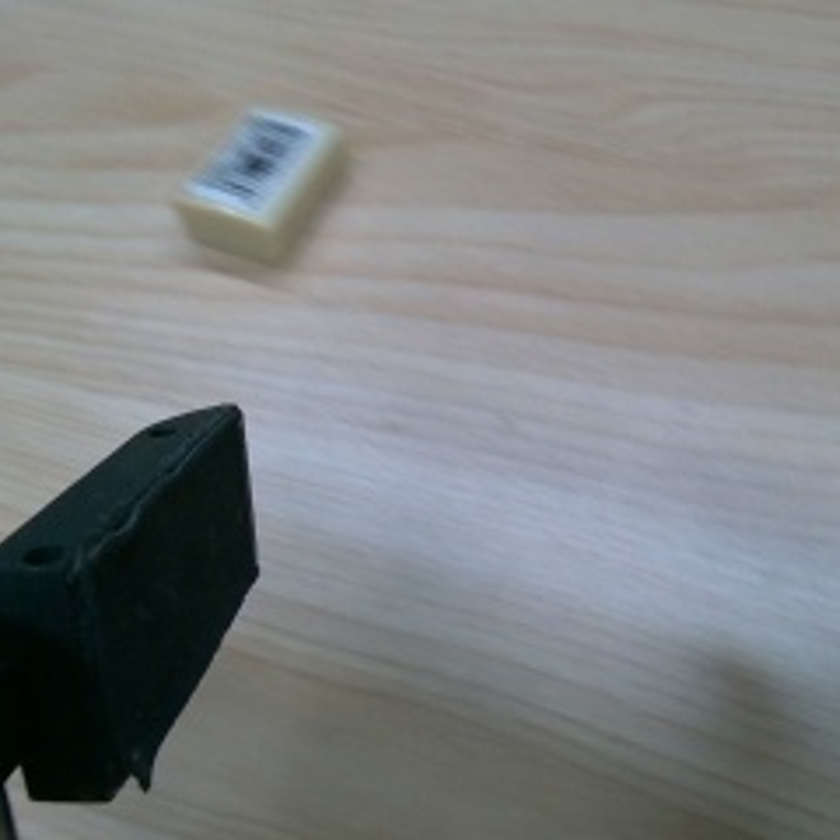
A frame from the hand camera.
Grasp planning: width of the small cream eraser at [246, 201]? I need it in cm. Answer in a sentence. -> In reality, the small cream eraser at [246, 201] is 2.2 cm wide.
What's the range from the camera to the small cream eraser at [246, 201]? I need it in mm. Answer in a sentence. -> The range from the camera to the small cream eraser at [246, 201] is 149 mm.
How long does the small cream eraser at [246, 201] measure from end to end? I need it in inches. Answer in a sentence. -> End to end, the small cream eraser at [246, 201] spans about 1.3 in.
